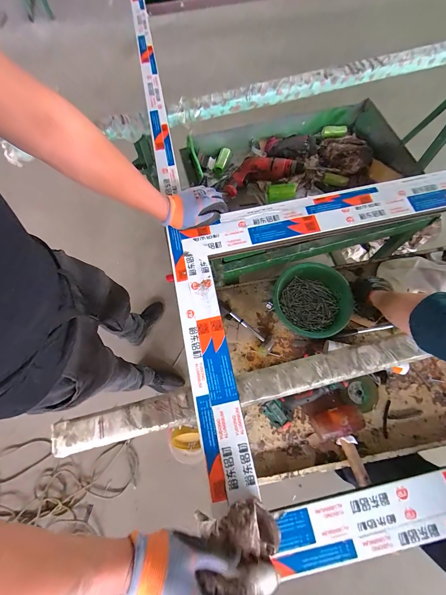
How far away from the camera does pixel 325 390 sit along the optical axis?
0.664 metres

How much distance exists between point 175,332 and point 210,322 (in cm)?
110.1

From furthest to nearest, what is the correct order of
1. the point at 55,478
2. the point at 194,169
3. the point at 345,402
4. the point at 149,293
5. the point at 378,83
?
the point at 149,293, the point at 55,478, the point at 378,83, the point at 194,169, the point at 345,402

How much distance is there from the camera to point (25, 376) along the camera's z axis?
40.0 cm

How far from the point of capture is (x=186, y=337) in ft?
1.564

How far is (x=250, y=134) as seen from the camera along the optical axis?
0.899 meters

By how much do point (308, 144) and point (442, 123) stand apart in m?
0.990

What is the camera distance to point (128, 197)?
1.459ft

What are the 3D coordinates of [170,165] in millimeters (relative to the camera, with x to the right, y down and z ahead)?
(-131, -330, 623)

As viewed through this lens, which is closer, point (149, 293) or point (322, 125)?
point (322, 125)

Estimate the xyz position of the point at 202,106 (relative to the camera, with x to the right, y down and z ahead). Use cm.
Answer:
(-6.8, -63.3, 82.3)

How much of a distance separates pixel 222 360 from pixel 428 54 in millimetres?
1375

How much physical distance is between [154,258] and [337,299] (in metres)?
1.100

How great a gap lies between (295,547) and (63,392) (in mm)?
478

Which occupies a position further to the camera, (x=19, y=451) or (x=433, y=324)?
(x=19, y=451)

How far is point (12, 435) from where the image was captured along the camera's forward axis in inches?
51.06

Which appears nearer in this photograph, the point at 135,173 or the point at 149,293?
the point at 135,173

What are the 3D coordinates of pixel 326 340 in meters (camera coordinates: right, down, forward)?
(0.307, 0.128, 0.739)

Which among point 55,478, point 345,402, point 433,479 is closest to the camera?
point 433,479

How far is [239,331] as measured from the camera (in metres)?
0.780

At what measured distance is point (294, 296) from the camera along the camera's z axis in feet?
2.617

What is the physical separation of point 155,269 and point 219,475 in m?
1.307

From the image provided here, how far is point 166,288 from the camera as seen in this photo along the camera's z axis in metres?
1.577
